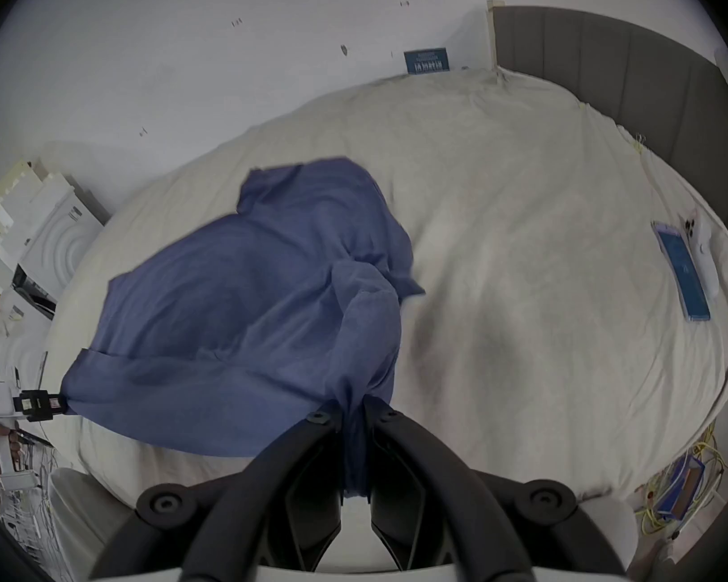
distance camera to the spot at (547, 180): 271 millimetres
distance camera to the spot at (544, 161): 291 millimetres
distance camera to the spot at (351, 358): 123 millimetres
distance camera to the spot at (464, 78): 587 millimetres
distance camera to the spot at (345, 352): 126 millimetres
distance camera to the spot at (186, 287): 308 millimetres
